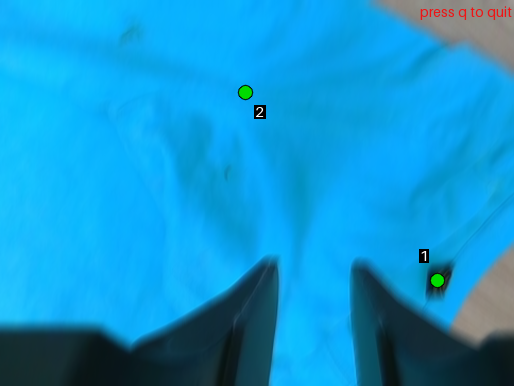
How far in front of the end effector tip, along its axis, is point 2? Point 2 is 10.0 cm ahead.
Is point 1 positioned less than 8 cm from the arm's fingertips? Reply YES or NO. NO
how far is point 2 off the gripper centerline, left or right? Probably 3.5 cm to the left.
